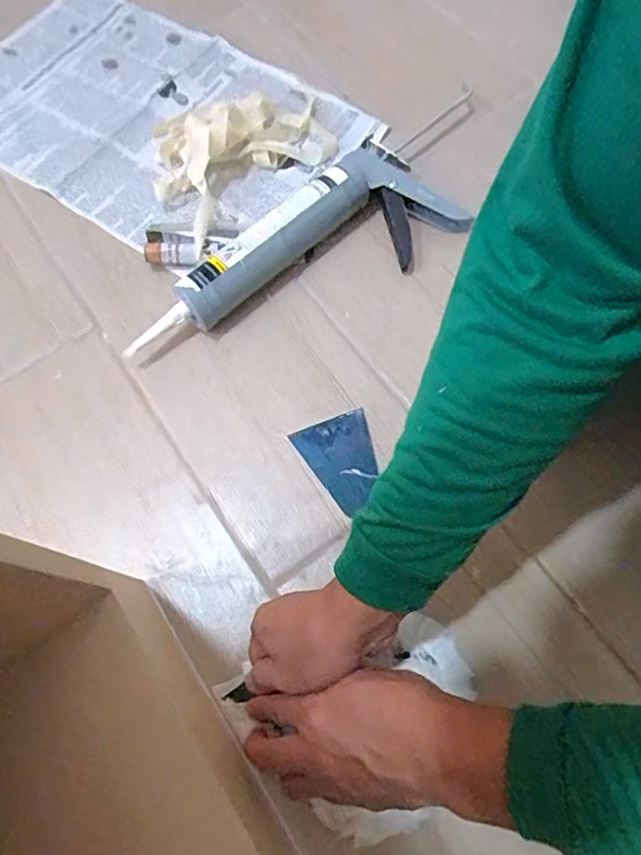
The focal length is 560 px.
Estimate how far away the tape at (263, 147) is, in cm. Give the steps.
Opposite edges: (193, 246), (335, 137)
Physical span ≈ 20.1 cm
Span in pixels = √((335 − 193)² + (246 − 137)²) = 179 px
Depth = focal length × physical span ÷ span in pixels = 560 × 20.1 ÷ 179 = 62.9 cm
